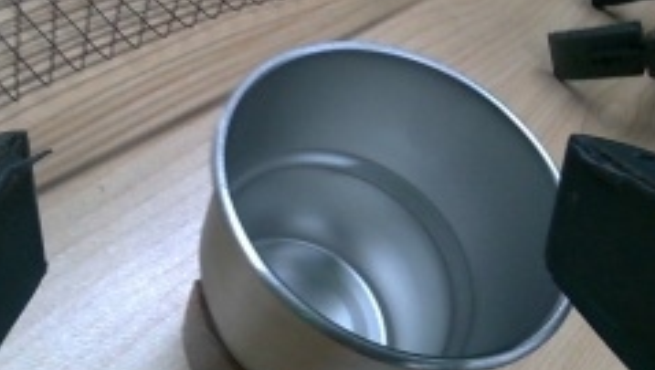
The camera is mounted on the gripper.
The range from the camera to the spot at pixel column 516, row 302 is 0.14 meters.
Of the spot at pixel column 269, row 223 and the spot at pixel column 524, row 286, the lower depth value goes to the spot at pixel column 524, row 286.
Relative to the camera, the spot at pixel column 612, row 179 sits at a depth of 0.09 meters.
The distance separating the spot at pixel column 524, row 286 and the spot at pixel column 623, row 264 is roughly 0.06 meters.
The camera is separated from the spot at pixel column 623, row 264 by 0.09 meters.
The spot at pixel column 516, row 302 lies at a distance from the spot at pixel column 612, row 179 of about 0.06 meters.
The spot at pixel column 653, row 34 is at a depth of 0.27 meters.
The straight-line distance between the spot at pixel column 132, row 215 and the spot at pixel column 653, row 34 is 0.23 meters.
